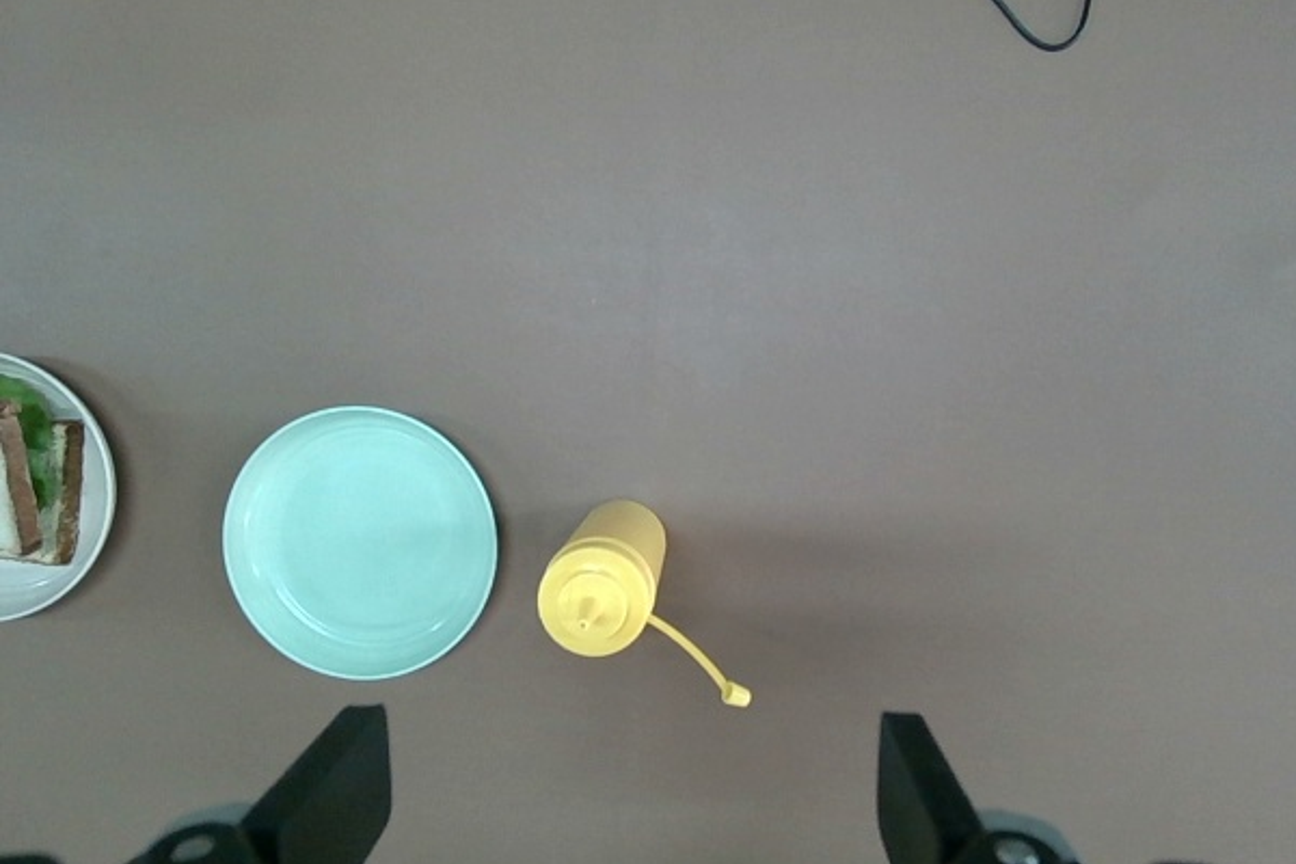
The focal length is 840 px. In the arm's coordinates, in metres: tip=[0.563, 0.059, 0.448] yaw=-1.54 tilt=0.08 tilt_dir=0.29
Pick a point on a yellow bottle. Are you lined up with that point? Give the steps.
Yellow bottle: at (597, 592)
Spot straight below the gripper: (689, 487)
Gap right in the picture ≈ -0.046 m
Gap up in the picture ≈ -0.038 m
Picture right, in the arm's axes = (cos(yaw), sin(yaw)) = (cos(-1.54), sin(-1.54)) = (0.031, -1.000)
Picture up, in the arm's axes = (-sin(yaw), cos(yaw)) = (1.000, 0.031)
Move = gap right * picture right + gap up * picture up = -0.046 * (0.031, -1.000) + (-0.038) * (1.000, 0.031) = (-0.039, 0.045) m
New position = tip + move = (0.563, 0.059) + (-0.039, 0.045) = (0.524, 0.104) m
Length of the move = sqrt((-0.039)^2 + 0.045^2) = 0.060 m
Lined up (within 0.02 m)? 0.060 >= 0.02, so no
